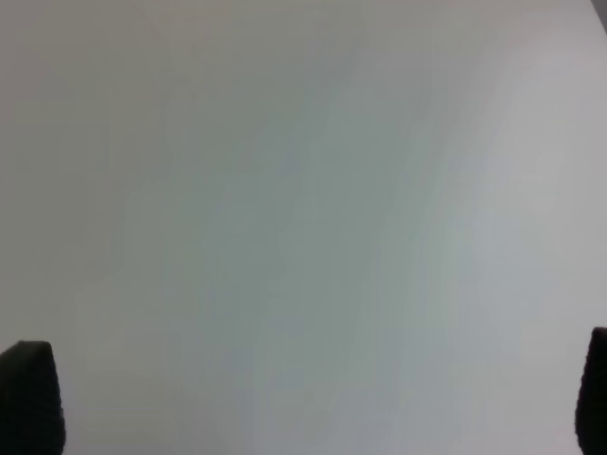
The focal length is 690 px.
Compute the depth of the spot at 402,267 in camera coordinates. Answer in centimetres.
The camera is 38.8 centimetres from the spot at 402,267.
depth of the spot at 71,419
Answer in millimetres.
The camera is 107 millimetres from the spot at 71,419.
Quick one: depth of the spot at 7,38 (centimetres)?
Depth: 47.2 centimetres.
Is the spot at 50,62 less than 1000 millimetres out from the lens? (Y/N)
Y.
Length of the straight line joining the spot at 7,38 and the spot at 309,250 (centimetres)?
They're about 26.1 centimetres apart.
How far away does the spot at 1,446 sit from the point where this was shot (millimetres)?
86 millimetres, roughly.
